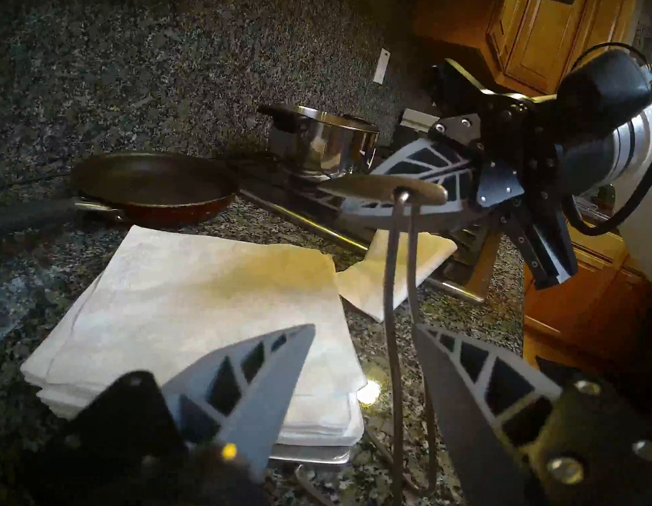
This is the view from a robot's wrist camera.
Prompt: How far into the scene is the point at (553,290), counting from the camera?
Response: 65.7 in

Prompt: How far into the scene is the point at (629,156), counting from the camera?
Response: 6.8 in

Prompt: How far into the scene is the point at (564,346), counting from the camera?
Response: 67.9 in

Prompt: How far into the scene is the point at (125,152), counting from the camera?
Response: 17.9 in

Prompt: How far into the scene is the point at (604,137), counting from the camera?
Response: 5.9 in

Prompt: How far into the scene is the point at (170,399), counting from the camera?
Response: 2.9 in

